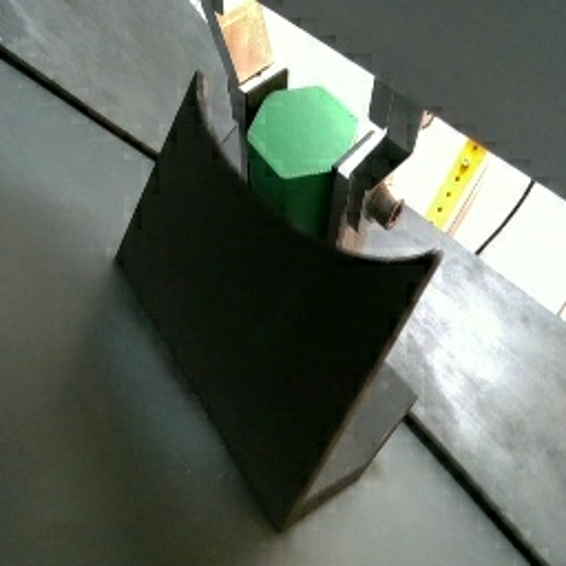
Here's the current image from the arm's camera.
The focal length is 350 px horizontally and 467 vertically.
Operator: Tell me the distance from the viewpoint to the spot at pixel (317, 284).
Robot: About 10.5 cm.
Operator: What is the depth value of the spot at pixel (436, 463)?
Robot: About 26.9 cm.
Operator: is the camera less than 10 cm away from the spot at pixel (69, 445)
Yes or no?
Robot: Yes.
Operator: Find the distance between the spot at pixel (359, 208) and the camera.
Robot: About 11.1 cm.
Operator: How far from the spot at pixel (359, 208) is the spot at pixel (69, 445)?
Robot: About 9.3 cm.
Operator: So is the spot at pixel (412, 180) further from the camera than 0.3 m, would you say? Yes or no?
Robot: Yes.
